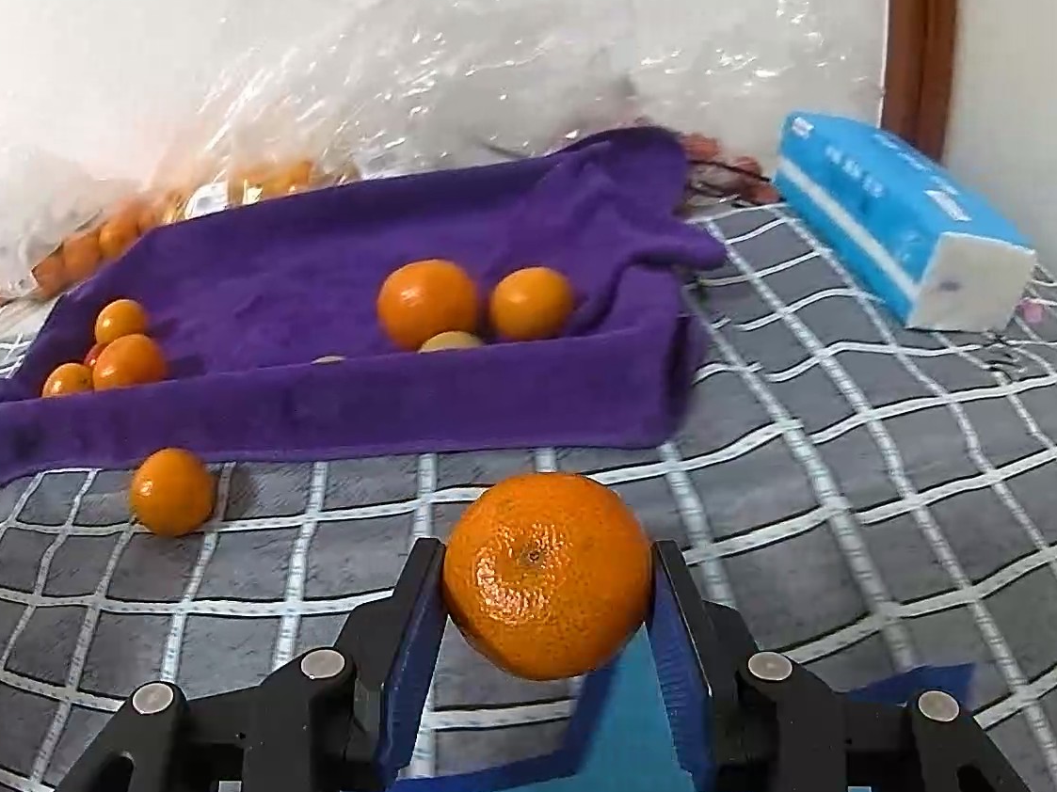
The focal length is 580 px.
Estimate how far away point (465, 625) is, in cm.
10.3
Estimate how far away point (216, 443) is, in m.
0.20
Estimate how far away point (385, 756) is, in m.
0.07
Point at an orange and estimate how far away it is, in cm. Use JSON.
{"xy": [548, 575], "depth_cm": 9.9}
